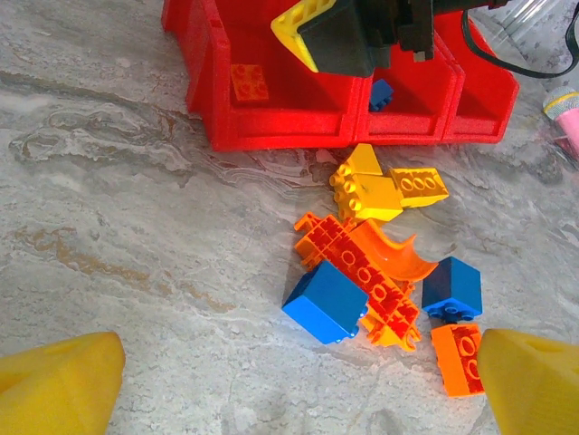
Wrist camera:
Input: Comparing the blue brick located at x=381, y=97 with the long orange lego located at x=455, y=342, which one lies closer to the fingertips of the gripper?
Output: the long orange lego
Input: Which way, left or right, should the blue lego located at x=327, y=303 be dragged across the image to reach the long orange lego located at x=455, y=342?
Output: right
Input: Which direction in the image, down or up, should the blue lego located at x=327, y=303 be moved toward the blue brick located at x=381, y=97?
Output: up
Input: Toward the blue brick located at x=381, y=97: does the blue lego located at x=327, y=303 go closer to the camera or farther from the camera?
Output: farther
